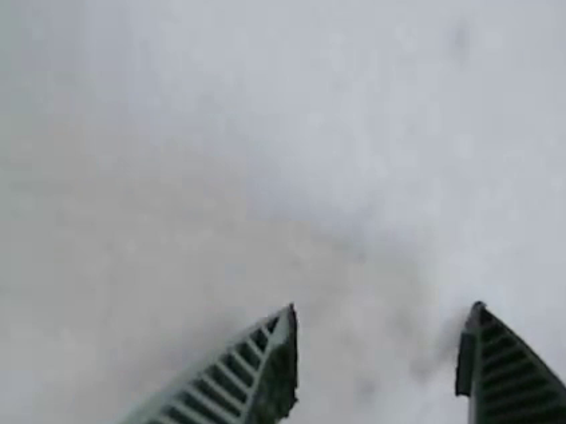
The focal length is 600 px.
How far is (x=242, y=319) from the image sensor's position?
14.1cm

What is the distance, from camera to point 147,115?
0.142m

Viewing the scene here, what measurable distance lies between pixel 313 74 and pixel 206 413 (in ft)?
0.257

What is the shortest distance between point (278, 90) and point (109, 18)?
0.042 m

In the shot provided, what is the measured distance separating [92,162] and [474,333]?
92 millimetres

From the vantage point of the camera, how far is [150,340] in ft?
0.469

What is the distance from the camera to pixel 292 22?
0.139 metres

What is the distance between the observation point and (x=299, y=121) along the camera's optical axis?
0.457 ft

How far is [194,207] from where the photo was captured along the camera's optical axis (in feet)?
0.465

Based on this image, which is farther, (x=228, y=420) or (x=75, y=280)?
(x=75, y=280)

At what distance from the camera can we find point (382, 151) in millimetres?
138

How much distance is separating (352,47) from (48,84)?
70mm

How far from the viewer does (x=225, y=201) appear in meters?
0.141

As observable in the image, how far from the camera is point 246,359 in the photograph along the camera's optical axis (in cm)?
11.3

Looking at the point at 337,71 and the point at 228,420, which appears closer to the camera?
the point at 228,420

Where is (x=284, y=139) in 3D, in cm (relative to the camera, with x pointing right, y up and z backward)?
(0.0, 1.7, -14.0)

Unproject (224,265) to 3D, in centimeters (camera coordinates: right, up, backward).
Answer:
(-1.4, -1.2, -14.1)

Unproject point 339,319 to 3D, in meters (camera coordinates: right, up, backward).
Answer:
(0.013, -0.025, -0.139)

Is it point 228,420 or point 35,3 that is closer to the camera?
point 228,420

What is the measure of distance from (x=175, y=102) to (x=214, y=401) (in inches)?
2.80

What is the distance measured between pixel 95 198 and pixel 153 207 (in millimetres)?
13
